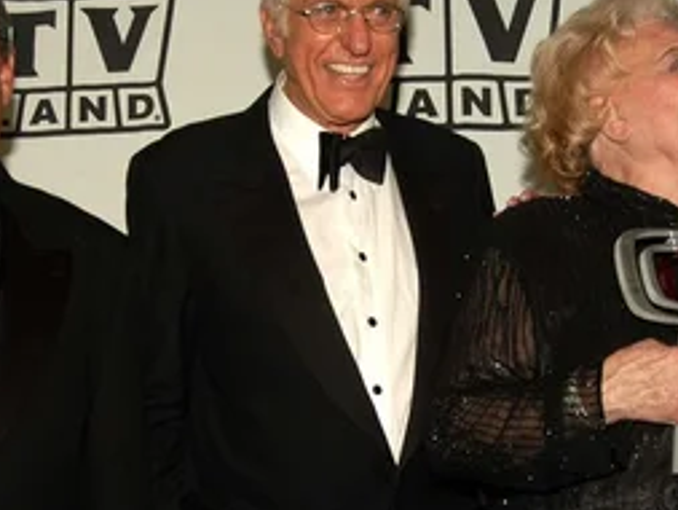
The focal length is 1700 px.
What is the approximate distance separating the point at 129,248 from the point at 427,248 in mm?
479

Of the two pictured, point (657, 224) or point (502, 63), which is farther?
point (502, 63)

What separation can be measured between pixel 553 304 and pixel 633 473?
0.26m

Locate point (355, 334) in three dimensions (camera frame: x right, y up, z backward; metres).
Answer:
(0.03, -0.12, -2.68)

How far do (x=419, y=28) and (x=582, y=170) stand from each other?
124 centimetres

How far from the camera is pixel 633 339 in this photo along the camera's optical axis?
7.65 ft

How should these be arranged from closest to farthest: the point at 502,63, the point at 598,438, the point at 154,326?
the point at 598,438, the point at 154,326, the point at 502,63

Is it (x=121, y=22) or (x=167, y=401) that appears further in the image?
(x=121, y=22)

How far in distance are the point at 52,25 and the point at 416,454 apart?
1.62 meters

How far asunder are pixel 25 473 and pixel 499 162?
1.61 meters

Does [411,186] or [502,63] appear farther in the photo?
[502,63]

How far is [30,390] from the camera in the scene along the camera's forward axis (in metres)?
2.44

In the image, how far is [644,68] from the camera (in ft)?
8.31

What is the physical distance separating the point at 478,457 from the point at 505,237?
0.33 m

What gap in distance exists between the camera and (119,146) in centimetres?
378

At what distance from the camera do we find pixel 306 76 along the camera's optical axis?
285 cm

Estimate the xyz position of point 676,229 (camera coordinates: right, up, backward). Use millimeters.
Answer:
(485, 37, -2421)

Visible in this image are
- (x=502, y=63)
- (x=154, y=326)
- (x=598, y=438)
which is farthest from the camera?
(x=502, y=63)

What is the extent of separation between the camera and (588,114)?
2.56m

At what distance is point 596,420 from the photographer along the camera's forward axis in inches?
87.8

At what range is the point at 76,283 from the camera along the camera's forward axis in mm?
2551

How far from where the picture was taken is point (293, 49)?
2.86 meters

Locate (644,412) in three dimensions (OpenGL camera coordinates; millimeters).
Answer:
(406, -208, -2237)
